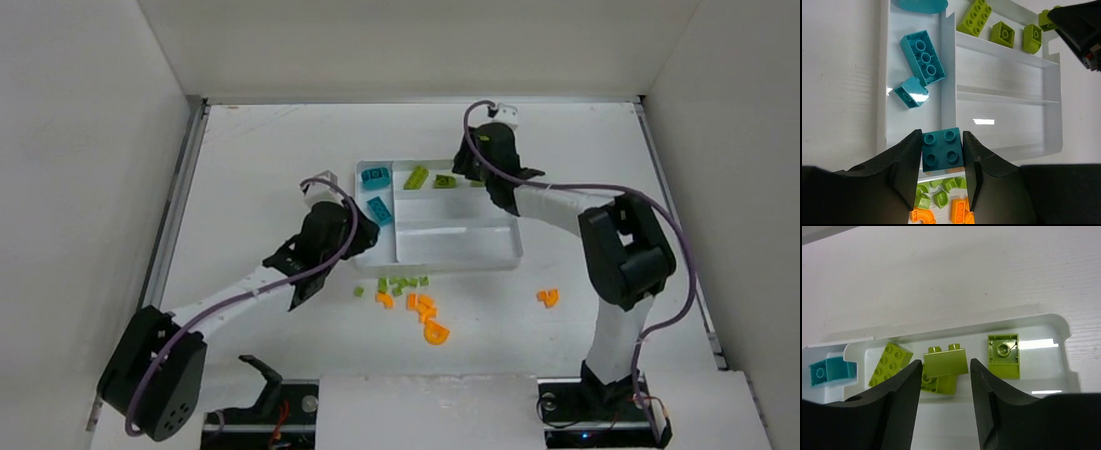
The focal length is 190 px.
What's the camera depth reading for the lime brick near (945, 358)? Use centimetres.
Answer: 15.7
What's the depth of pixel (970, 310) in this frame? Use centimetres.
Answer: 23.5
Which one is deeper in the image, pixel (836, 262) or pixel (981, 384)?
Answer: pixel (836, 262)
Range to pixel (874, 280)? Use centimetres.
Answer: 29.3
